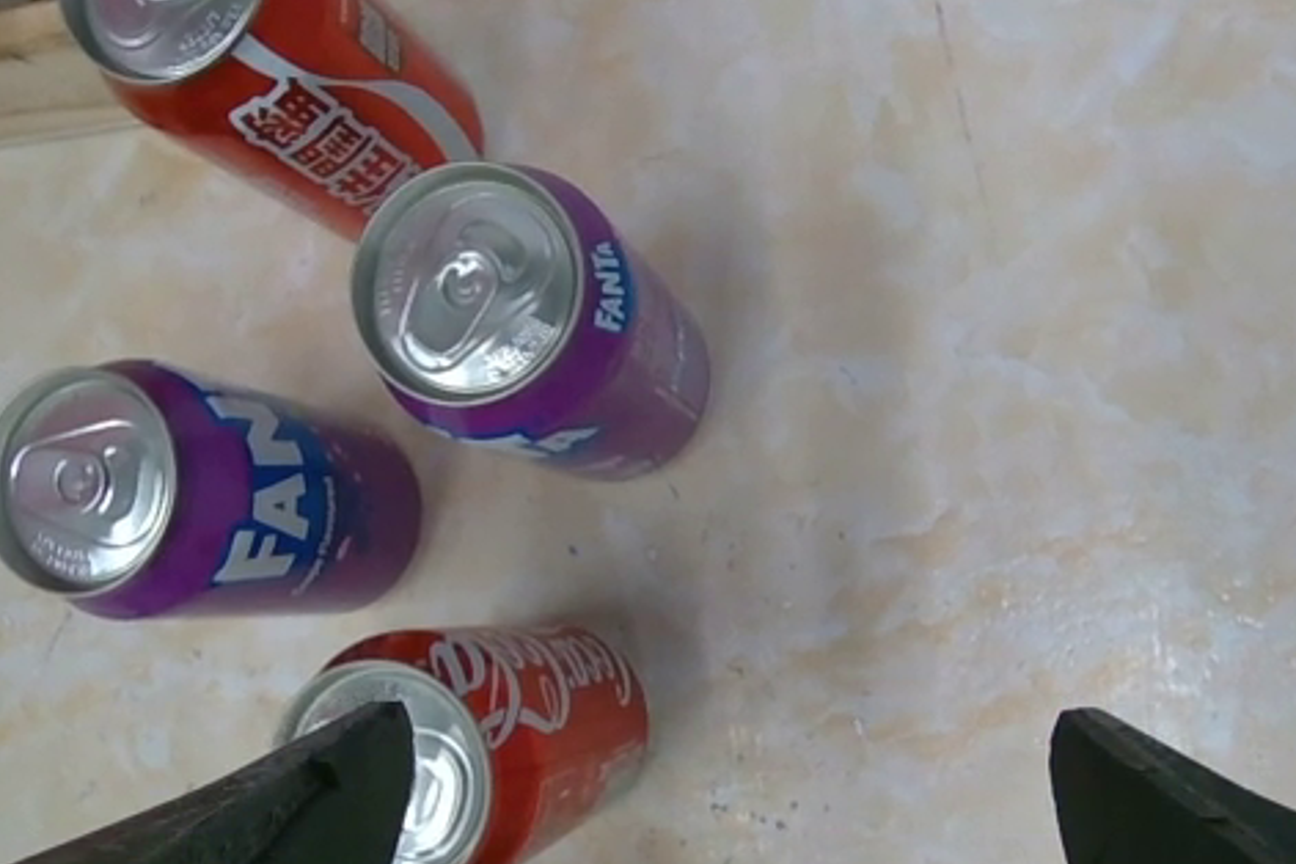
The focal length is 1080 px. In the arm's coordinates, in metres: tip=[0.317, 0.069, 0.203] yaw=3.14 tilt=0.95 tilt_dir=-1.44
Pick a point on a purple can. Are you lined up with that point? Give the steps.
Purple can: at (144, 488)
Spot straight below the gripper: (845, 685)
Offset right in the image ≈ -0.152 m
Offset up in the image ≈ 0.047 m
Image right, in the arm's axes = (cos(yaw), sin(yaw)) = (cos(3.14), sin(3.14)) = (-1.000, 0.002)
Image up, in the arm's axes = (-sin(yaw), cos(yaw)) = (-0.002, -1.000)
Move = offset right · image right + offset up · image up = -0.152 · (-1.000, 0.002) + 0.047 · (-0.002, -1.000) = (0.152, -0.047) m
Target = tip + move = (0.317, 0.069) + (0.152, -0.047) = (0.469, 0.022) m
Distance to move = √(0.152² + (-0.047)²) = 0.159 m
Lined up (within 0.02 m)? 0.159 ≥ 0.02, so no
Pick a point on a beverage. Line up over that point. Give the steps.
Beverage: at (224, 20)
Spot straight below the gripper: (845, 685)
Offset right in the image ≈ -0.131 m
Offset up in the image ≈ 0.153 m
Image right, in the arm's axes = (cos(yaw), sin(yaw)) = (cos(3.14), sin(3.14)) = (-1.000, 0.002)
Image up, in the arm's axes = (-sin(yaw), cos(yaw)) = (-0.002, -1.000)
Move = offset right · image right + offset up · image up = -0.131 · (-1.000, 0.002) + 0.153 · (-0.002, -1.000) = (0.131, -0.153) m
Target = tip + move = (0.317, 0.069) + (0.131, -0.153) = (0.448, -0.084) m
Distance to move = √(0.131² + (-0.153)²) = 0.201 m
Lined up to begin with (within 0.02 m)? 0.201 ≥ 0.02, so no
